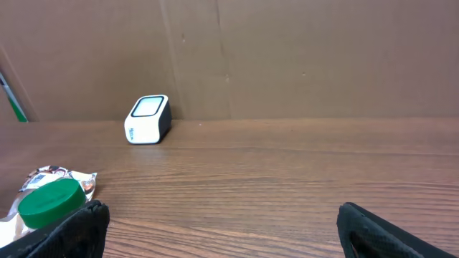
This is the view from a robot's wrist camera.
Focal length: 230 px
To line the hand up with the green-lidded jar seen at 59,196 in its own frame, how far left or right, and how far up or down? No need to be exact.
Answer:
Left: 21 centimeters, down: 12 centimeters.
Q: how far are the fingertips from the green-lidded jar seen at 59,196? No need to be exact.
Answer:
Around 29 centimeters.
